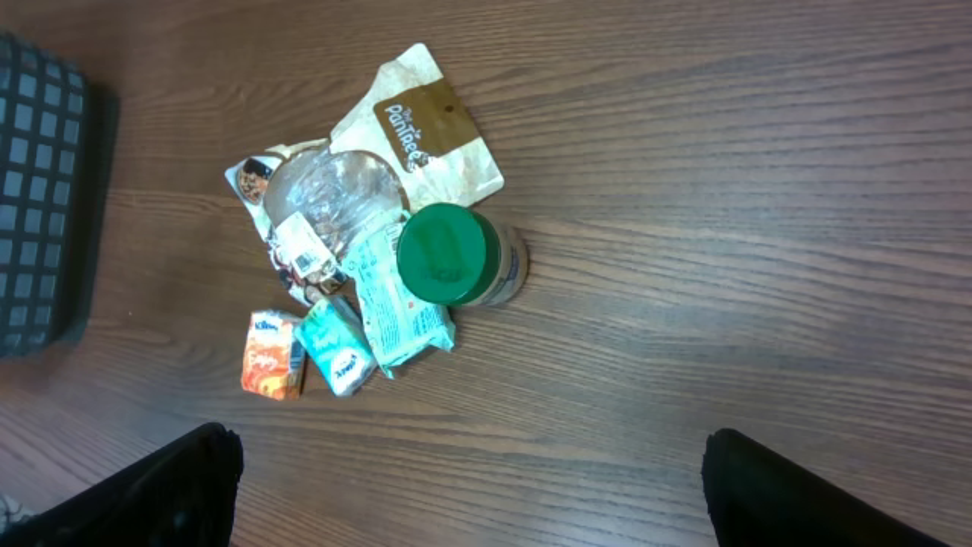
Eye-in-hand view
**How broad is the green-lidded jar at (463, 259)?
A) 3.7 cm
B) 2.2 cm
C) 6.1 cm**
C) 6.1 cm

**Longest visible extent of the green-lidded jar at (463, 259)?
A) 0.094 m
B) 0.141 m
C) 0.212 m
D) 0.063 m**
A) 0.094 m

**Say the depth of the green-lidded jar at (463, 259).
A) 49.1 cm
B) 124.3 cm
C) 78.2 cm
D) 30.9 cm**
D) 30.9 cm

